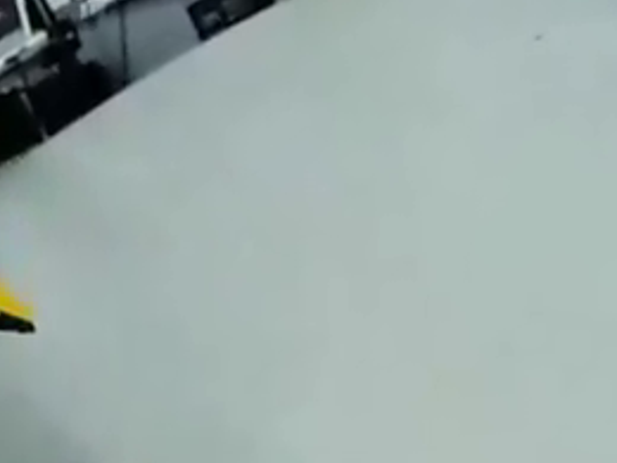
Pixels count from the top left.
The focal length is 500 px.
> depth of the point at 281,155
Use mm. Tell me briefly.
The camera sees the point at 281,155 at a depth of 332 millimetres.
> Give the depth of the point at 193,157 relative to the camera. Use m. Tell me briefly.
The range from the camera to the point at 193,157 is 0.370 metres.
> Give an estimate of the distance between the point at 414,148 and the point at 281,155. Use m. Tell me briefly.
Measured point to point, the point at 414,148 and the point at 281,155 are 0.090 metres apart.
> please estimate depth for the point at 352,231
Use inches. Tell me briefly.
The depth of the point at 352,231 is 9.7 inches.
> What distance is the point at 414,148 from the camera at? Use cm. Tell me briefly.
From the lens, the point at 414,148 is about 29.6 centimetres away.
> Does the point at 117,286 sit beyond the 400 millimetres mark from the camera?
no
